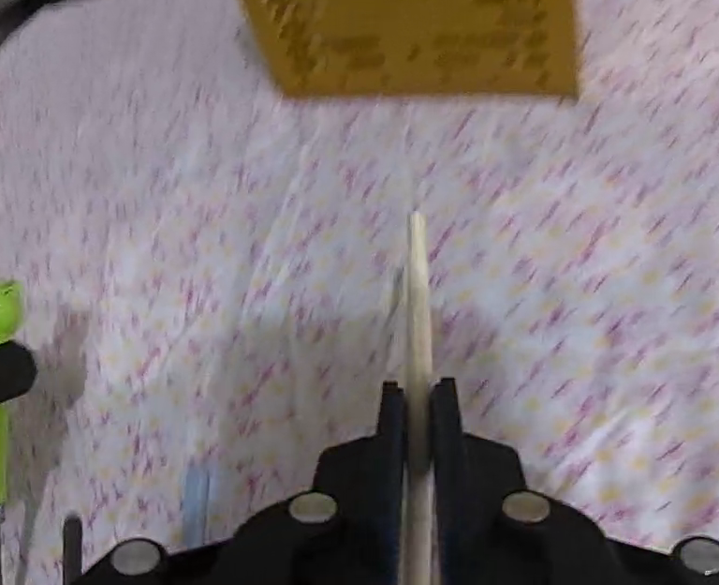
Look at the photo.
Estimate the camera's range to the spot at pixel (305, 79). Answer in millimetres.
273 millimetres

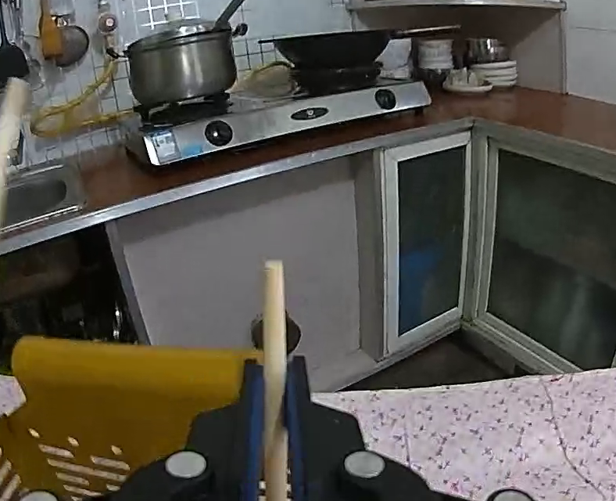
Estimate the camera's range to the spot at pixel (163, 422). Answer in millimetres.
162 millimetres

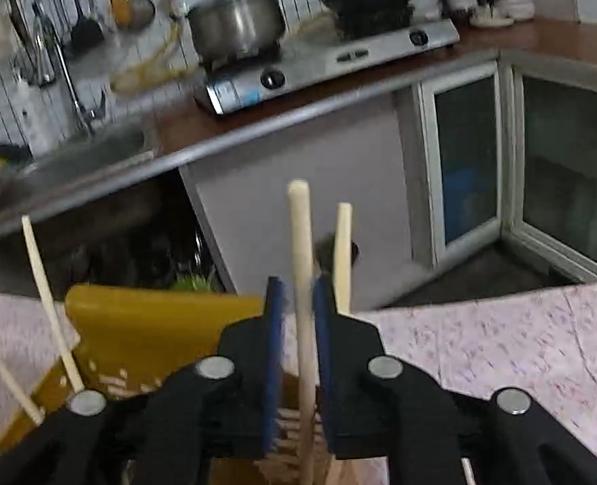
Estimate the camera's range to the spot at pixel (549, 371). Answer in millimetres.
250 millimetres

